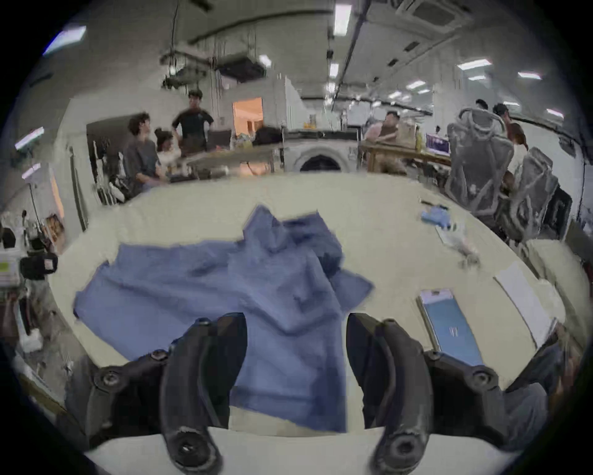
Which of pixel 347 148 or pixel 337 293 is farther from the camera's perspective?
pixel 347 148

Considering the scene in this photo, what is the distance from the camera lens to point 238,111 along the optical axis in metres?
4.957

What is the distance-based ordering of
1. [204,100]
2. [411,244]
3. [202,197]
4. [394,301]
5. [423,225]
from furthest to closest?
[204,100] → [202,197] → [423,225] → [411,244] → [394,301]

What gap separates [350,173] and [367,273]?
879mm

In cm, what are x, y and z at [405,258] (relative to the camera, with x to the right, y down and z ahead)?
(21.6, 4.0, 30.3)

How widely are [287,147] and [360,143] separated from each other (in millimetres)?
569

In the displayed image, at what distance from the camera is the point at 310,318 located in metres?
0.198

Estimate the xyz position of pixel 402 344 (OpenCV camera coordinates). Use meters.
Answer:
(0.050, 0.050, 0.063)

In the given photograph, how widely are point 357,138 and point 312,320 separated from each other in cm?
137.4

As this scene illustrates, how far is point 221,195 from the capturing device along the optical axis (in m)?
0.714

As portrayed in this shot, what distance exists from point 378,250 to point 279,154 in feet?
4.012

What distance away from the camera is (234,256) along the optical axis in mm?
299

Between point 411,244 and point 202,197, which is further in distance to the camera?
point 202,197

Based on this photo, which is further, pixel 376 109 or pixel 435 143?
pixel 376 109

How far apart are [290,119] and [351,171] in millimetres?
5674

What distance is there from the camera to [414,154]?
1095 mm

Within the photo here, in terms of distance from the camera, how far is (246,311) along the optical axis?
0.208 metres

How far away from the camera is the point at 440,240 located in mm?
340

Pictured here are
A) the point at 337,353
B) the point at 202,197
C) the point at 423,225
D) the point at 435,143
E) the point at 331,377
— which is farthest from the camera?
the point at 435,143

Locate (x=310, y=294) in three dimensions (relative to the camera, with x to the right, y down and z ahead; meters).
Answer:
(0.018, 0.075, 0.225)

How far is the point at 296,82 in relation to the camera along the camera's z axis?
18.505 ft

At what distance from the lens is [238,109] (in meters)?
4.904

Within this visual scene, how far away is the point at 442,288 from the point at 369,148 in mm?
1237
